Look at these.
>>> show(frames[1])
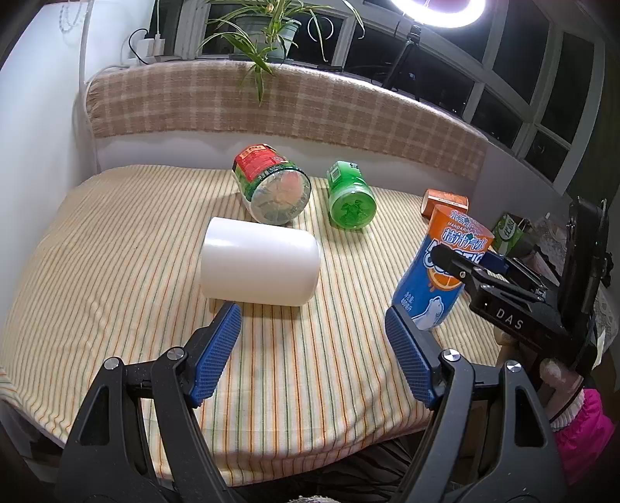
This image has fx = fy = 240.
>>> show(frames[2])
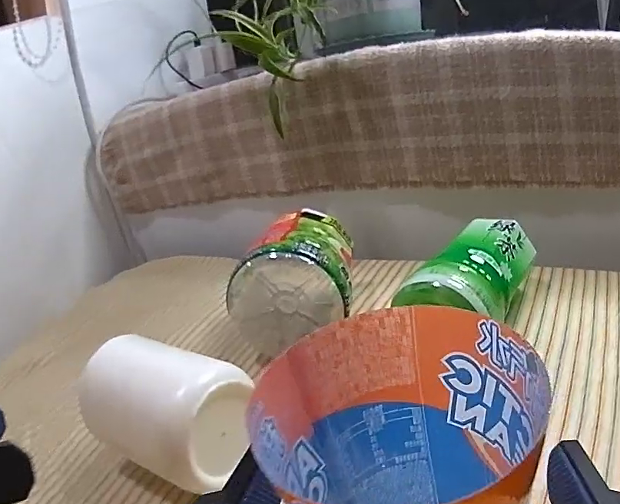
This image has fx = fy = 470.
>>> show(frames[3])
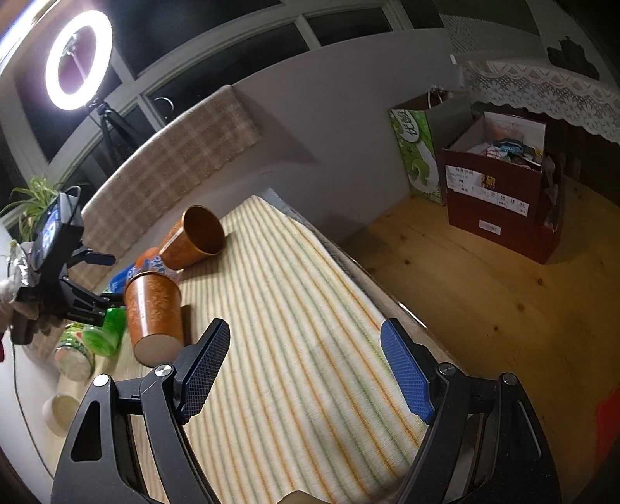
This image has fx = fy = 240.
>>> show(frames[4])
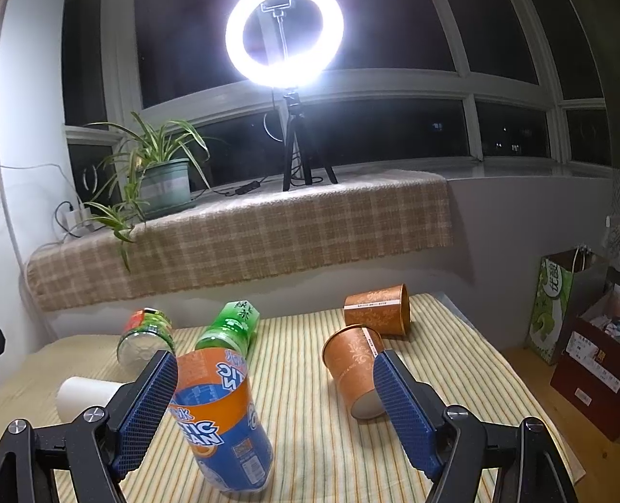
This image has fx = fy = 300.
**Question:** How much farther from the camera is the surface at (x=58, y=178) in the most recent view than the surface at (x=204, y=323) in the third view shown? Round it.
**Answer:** 15in

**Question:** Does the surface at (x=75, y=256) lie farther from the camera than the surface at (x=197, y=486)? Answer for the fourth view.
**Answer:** yep

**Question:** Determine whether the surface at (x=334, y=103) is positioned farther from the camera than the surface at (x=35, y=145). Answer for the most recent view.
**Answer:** yep

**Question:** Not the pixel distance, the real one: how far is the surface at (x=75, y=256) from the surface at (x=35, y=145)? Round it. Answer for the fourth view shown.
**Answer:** around 16in

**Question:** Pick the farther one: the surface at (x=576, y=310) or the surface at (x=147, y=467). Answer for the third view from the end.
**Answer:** the surface at (x=576, y=310)

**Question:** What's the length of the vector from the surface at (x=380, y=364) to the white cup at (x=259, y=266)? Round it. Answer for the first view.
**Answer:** around 5in

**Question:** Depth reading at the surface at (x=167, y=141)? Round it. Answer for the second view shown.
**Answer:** around 21in

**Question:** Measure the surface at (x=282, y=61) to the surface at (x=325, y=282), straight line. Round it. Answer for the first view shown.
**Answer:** around 17in

